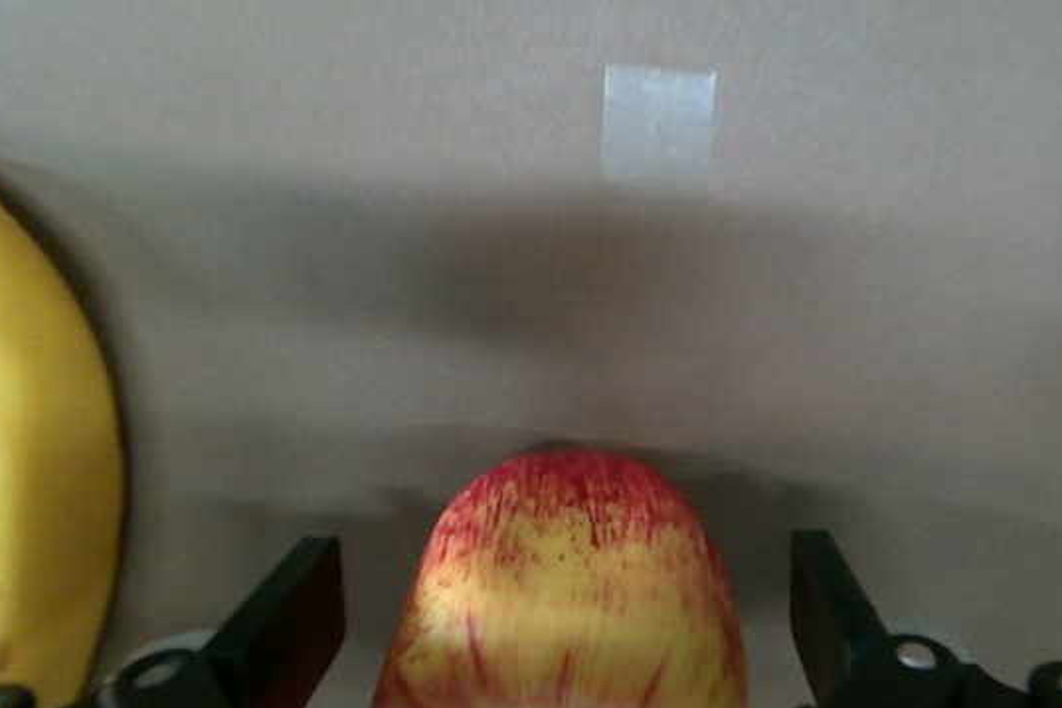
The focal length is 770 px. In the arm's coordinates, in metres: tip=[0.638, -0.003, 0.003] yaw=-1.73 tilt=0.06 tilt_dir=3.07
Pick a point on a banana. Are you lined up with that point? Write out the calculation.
Banana: at (42, 471)
Spot straight below the gripper: (571, 551)
Offset right in the image ≈ -0.101 m
Offset up in the image ≈ 0.025 m
Image right, in the arm's axes = (cos(yaw), sin(yaw)) = (cos(-1.73), sin(-1.73)) = (-0.159, -0.987)
Image up, in the arm's axes = (-sin(yaw), cos(yaw)) = (0.987, -0.159)
Move = offset right × image right + offset up × image up = -0.101 × (-0.159, -0.987) + 0.025 × (0.987, -0.159) = (0.041, 0.096) m
Target = tip + move = (0.638, -0.003) + (0.041, 0.096) = (0.679, 0.093) m
Distance to move = √(0.041² + 0.096²) = 0.104 m
Lined up (within 0.02 m)? 0.104 ≥ 0.02, so no
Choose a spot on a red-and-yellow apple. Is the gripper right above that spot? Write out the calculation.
Red-and-yellow apple: at (564, 590)
Spot straight below the gripper: (571, 551)
Offset right in the image ≈ 0.001 m
Offset up in the image ≈ 0.016 m (measured in the arm's xy plane; from this camera angle, the point appears below the landing spot)
Image right, in the arm's axes = (cos(yaw), sin(yaw)) = (cos(-1.73), sin(-1.73)) = (-0.159, -0.987)
Image up, in the arm's axes = (-sin(yaw), cos(yaw)) = (0.987, -0.159)
Move = offset right × image right + offset up × image up = 0.001 × (-0.159, -0.987) + 0.016 × (0.987, -0.159) = (0.016, -0.004) m
Target = tip + move = (0.638, -0.003) + (0.016, -0.004) = (0.654, -0.007) m
Distance to move = √(0.016² + (-0.004)²) = 0.016 m
Lined up (within 0.02 m)? 0.016 < 0.02, so yes
